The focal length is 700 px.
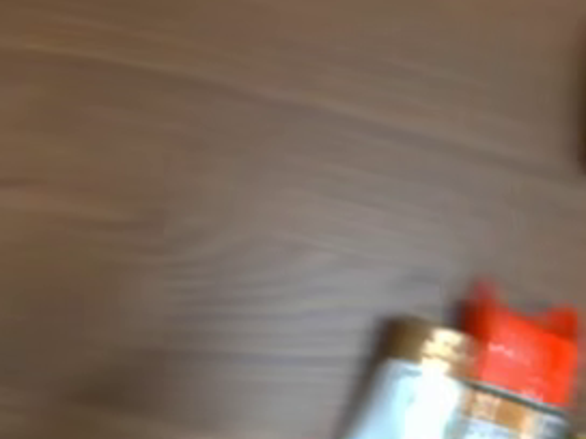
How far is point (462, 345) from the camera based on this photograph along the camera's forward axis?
0.406 meters

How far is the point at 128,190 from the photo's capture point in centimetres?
43.4

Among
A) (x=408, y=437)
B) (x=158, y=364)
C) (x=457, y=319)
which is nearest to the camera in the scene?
(x=408, y=437)

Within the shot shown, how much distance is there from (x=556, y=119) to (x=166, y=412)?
1.058ft

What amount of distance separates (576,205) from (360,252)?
0.154 m

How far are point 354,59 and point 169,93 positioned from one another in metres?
0.123

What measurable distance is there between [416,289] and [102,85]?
23.5 cm

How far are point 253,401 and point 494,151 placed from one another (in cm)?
22.8

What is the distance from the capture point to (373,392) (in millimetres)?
431

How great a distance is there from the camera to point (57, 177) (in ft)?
1.408

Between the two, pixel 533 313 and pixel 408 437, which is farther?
pixel 533 313

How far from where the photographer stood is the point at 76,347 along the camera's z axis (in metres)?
0.413

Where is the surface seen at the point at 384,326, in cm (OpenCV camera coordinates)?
(5.8, 6.8, 44.1)

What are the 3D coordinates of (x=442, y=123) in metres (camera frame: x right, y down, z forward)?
(0.099, -0.063, 0.470)

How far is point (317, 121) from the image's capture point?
458 millimetres

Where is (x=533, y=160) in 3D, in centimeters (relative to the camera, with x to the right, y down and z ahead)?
(16.2, -3.9, 47.4)

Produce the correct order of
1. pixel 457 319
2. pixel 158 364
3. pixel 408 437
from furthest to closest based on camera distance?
pixel 457 319 → pixel 158 364 → pixel 408 437

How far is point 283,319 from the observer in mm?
433

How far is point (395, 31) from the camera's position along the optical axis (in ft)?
1.562

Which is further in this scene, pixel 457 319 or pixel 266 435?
pixel 457 319

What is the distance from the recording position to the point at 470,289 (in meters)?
0.452

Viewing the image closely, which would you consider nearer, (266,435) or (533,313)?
(266,435)

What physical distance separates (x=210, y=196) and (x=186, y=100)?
0.063 meters
